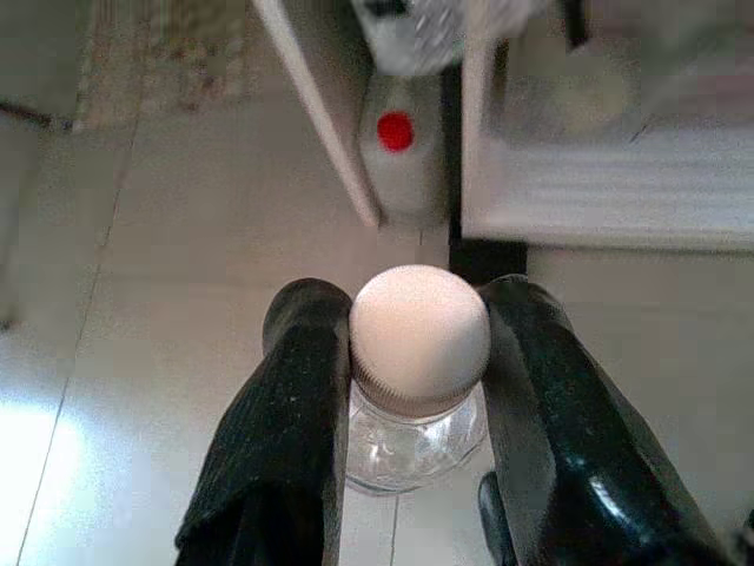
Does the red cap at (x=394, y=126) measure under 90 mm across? yes
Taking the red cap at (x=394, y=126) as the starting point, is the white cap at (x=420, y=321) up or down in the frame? down
